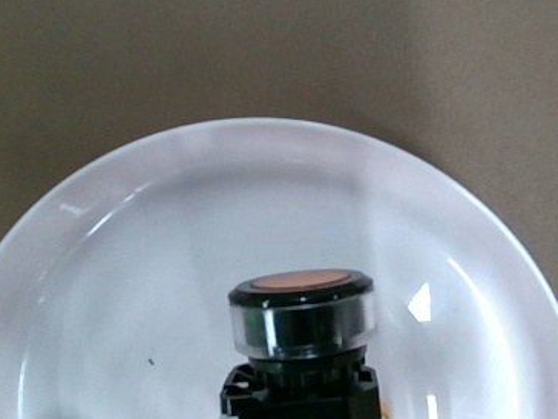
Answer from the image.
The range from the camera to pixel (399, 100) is 18 cm.
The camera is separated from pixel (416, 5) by 18 cm.
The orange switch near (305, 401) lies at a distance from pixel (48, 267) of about 9 cm.
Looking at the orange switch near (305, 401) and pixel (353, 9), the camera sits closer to the orange switch near (305, 401).
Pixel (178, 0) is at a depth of 19 cm.
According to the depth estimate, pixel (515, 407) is 17 cm from the camera.
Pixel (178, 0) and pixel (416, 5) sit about 7 cm from each other.
